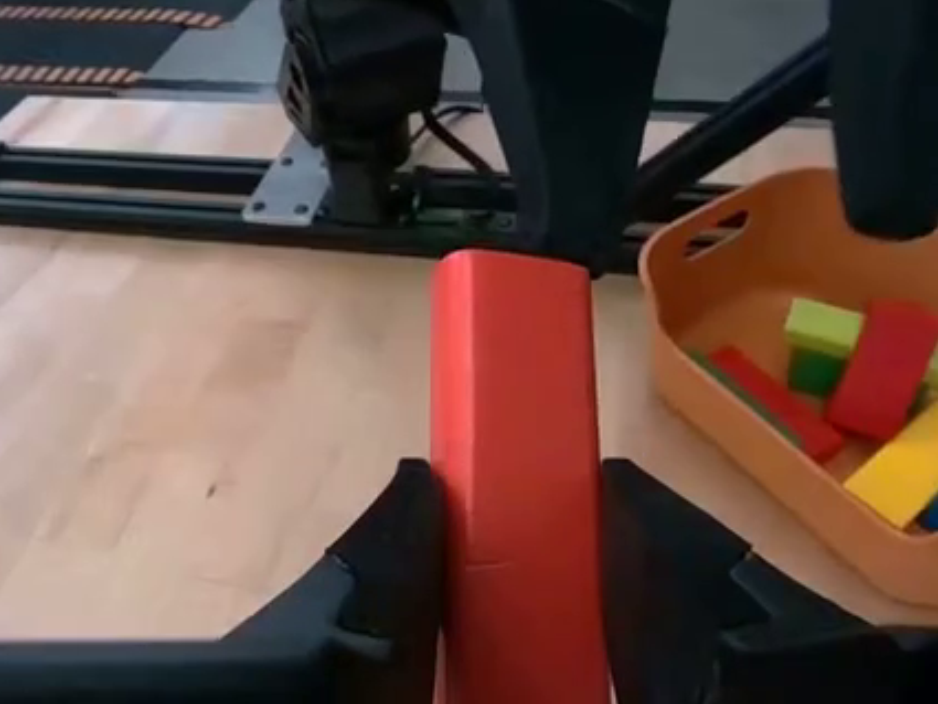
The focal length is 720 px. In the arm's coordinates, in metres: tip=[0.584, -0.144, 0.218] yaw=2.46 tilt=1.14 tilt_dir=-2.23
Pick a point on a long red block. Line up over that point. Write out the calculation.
Long red block: pixel (515, 442)
Where the gripper would land: (502, 508)
Offset right in the image ≈ 0.002 m
Offset up in the image ≈ 0.000 m
Image right, in the arm's axes = (cos(yaw), sin(yaw)) = (cos(2.46), sin(2.46)) = (-0.777, 0.630)
Image up, in the arm's axes = (-sin(yaw), cos(yaw)) = (-0.630, -0.777)
Move = offset right × image right + offset up × image up = 0.002 × (-0.777, 0.630) + 0.000 × (-0.630, -0.777) = (-0.002, 0.001) m
New position = tip + move = (0.584, -0.144) + (-0.002, 0.001) = (0.582, -0.143) m
Distance to move = √((-0.002)² + 0.001²) = 0.002 m
Already lined up (within 0.02 m)? 0.002 < 0.02, so yes
